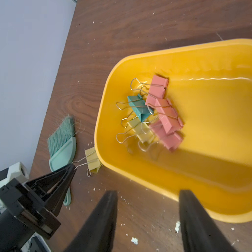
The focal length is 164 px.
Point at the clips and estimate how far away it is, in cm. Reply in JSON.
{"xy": [138, 108], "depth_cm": 29.6}
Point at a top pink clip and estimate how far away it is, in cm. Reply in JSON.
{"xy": [168, 114], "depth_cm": 25.8}
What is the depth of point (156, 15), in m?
0.355
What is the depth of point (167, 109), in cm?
26.6
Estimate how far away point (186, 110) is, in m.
0.256
